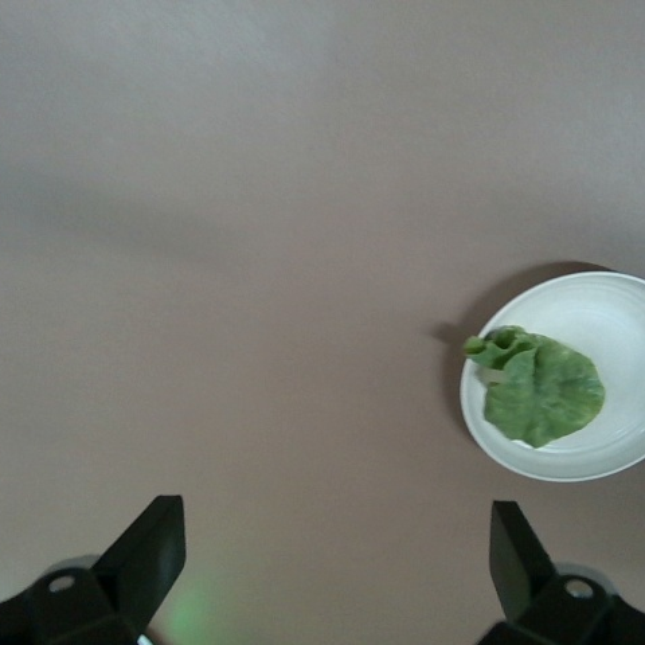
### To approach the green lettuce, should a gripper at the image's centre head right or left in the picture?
right

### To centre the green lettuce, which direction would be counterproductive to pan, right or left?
left

